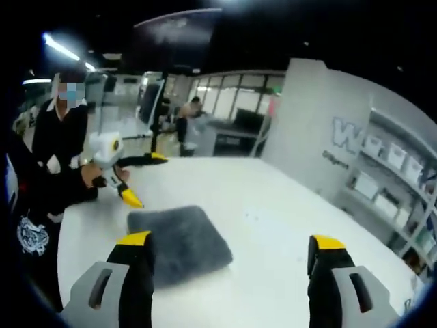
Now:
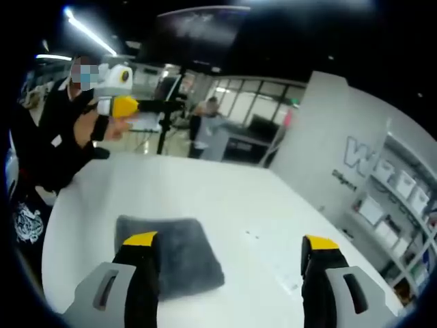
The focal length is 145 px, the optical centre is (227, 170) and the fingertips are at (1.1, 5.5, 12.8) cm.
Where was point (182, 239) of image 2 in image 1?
[189, 223]
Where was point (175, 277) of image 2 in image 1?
[187, 258]
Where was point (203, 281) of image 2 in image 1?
[213, 259]
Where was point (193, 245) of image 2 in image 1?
[200, 228]
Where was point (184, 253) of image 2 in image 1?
[193, 235]
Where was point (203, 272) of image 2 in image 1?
[212, 252]
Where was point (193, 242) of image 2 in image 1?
[199, 225]
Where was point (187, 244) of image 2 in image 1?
[194, 227]
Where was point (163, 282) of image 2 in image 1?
[176, 264]
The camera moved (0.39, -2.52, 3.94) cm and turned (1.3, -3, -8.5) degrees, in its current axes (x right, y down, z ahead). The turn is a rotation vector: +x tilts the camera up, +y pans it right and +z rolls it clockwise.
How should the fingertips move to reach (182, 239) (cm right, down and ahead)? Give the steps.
Same point in image 1: (189, 223)
Lens distortion: too large to triangulate
Depth ≈ 24.0 cm
Right of the camera ≈ -8.5 cm
Down from the camera ≈ 13.1 cm
Offset = (right, down, depth) − fingertips = (-8.5, 13.1, 24.0) − (1.1, 5.5, 12.8) = (-9.6, 7.6, 11.2) cm
Between the fingers? no
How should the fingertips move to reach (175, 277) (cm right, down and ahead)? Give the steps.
Same point in image 1: (187, 258)
Lens distortion: too large to triangulate
Depth ≈ 17.6 cm
Right of the camera ≈ -8.6 cm
Down from the camera ≈ 17.6 cm
Offset = (right, down, depth) − fingertips = (-8.6, 17.6, 17.6) − (1.1, 5.5, 12.8) = (-9.7, 12.1, 4.8) cm
Between the fingers? no
